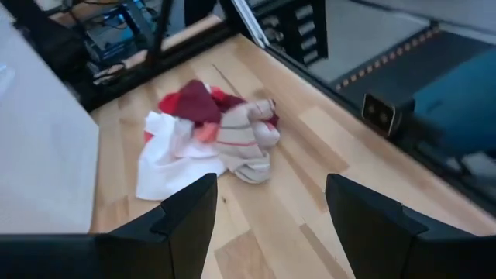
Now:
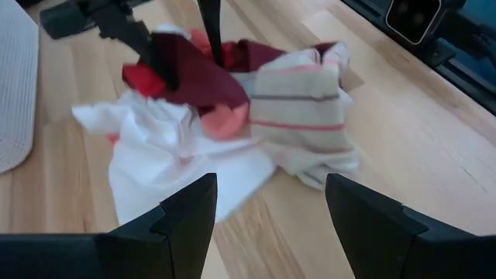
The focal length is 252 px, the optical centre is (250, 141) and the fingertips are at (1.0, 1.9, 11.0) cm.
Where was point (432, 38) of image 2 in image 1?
[398, 132]
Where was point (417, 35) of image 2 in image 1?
[386, 129]
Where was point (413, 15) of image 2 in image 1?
[379, 114]
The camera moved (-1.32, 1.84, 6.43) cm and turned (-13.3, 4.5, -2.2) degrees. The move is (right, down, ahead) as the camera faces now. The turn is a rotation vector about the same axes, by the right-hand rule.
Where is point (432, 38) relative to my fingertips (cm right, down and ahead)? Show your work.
Match in image 1: (398, 132)
Lens distortion: small
Without the rotation = (398, 132) rotated by (13.3, -4.5, 2.2) degrees = (378, 79)
Shift in x = 378 - 432 = -54 px
Pixels from centre = 378 - 250 = 128 px
Depth = (focal length * move right - pixels from centre * move ahead) / shift = (252 * (-1.32) - 128 * 6.43) / (-54) = (-332.64 - 823.04) / (-54) = -1155.68 / (-54) = 21.4 cm
Right of the camera: about 15.7 cm
Down from the camera: about -9.0 cm
From the fingertips = (right, down, depth) - fingertips = (15.7, -9.0, 21.4) - (1.0, 1.9, 11.0) = (14.7, -10.9, 10.4) cm
Between the fingers? no
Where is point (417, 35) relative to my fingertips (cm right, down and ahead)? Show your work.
Match in image 1: (386, 129)
Lens distortion: small
Without the rotation = (386, 129) rotated by (13.3, -4.5, 2.2) degrees = (367, 75)
Shift in x = 367 - 417 = -50 px
Pixels from centre = 367 - 250 = 117 px
Depth = (focal length * move right - pixels from centre * move ahead) / shift = (252 * (-1.32) - 117 * 6.43) / (-50) = (-332.64 - 752.31) / (-50) = -1084.95 / (-50) = 21.7 cm
Right of the camera: about 14.6 cm
Down from the camera: about -9.3 cm
From the fingertips = (right, down, depth) - fingertips = (14.6, -9.3, 21.7) - (1.0, 1.9, 11.0) = (13.6, -11.2, 10.7) cm
Between the fingers? no
